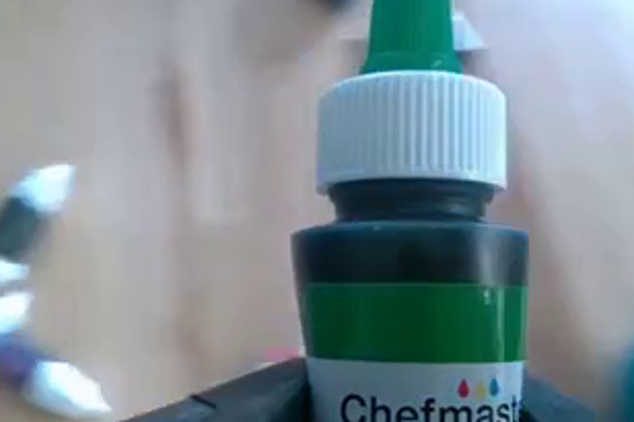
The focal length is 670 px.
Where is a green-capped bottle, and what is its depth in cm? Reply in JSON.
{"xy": [410, 272], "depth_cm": 8.3}
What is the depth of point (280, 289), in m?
0.304
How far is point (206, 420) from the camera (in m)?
0.070
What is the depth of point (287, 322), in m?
0.297
